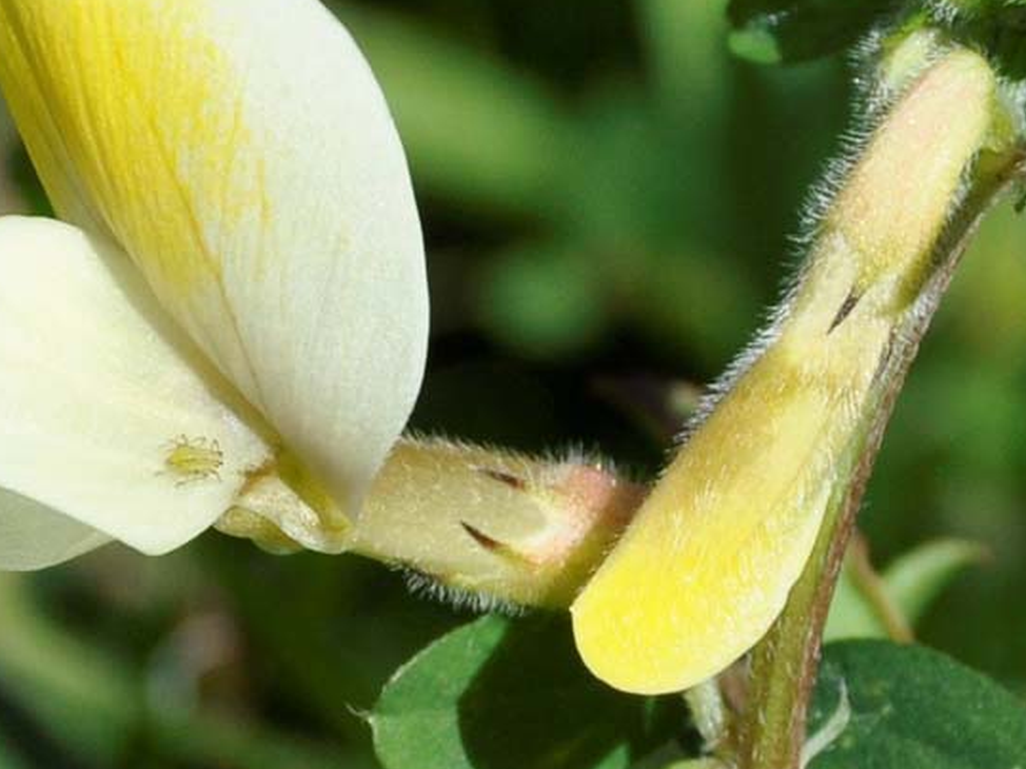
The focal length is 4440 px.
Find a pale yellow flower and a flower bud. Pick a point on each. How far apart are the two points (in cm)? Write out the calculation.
Pale yellow flower: pixel (151, 265), depth ≈ 15.2 cm
Flower bud: pixel (796, 393), depth ≈ 14.5 cm
Offset across the image ≈ 2.2 cm
Depth offset = 15.2 − 14.5 = 0.7 cm
Distance = √(offset across the image² + depth offset²) = √(2.2² + 0.7²) = 2.3 cm
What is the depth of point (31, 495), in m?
0.148
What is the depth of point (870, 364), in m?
0.146
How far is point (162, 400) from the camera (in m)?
0.154
